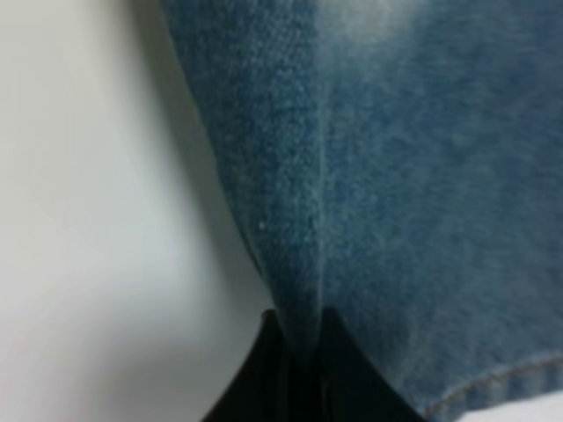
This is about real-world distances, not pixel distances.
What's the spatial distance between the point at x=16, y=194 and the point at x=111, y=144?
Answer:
3.0 cm
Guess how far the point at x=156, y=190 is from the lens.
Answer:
15.5 cm
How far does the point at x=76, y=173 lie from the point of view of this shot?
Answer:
15.0 cm
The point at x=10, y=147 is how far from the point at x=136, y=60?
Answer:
4.1 cm
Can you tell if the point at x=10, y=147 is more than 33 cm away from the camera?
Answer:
no
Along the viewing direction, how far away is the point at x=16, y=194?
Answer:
14.9 cm
